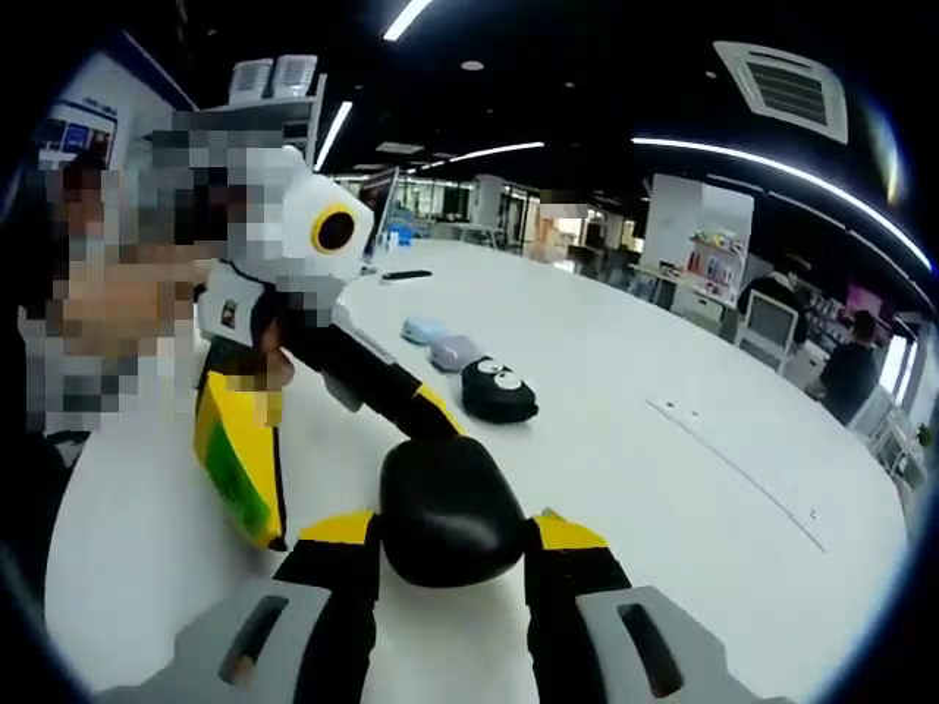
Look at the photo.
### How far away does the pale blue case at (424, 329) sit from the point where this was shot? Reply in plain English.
By my estimate, the pale blue case at (424, 329) is 35.1 cm from the camera.

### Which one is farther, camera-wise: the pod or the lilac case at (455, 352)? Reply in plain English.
Looking at the pod and the lilac case at (455, 352), the one further back is the lilac case.

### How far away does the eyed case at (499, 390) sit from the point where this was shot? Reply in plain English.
The distance from the camera to the eyed case at (499, 390) is 23.3 cm.

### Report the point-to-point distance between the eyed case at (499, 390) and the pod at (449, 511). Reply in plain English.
The pod lies at a distance from the eyed case at (499, 390) of about 14.3 cm.

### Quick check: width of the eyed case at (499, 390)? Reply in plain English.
The breadth of the eyed case at (499, 390) is about 5.8 cm.

